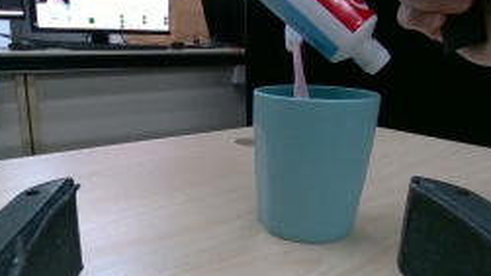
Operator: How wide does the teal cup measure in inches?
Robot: 2.9 in.
